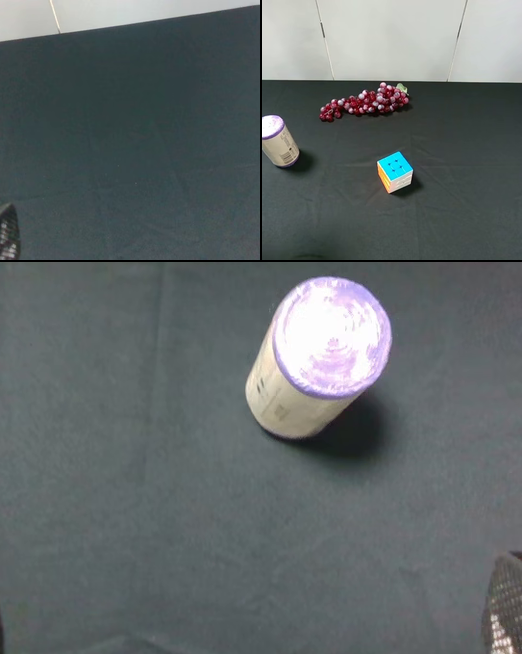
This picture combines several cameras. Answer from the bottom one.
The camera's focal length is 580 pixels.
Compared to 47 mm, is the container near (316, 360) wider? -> Yes
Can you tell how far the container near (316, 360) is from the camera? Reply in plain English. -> About 299 mm from the camera.
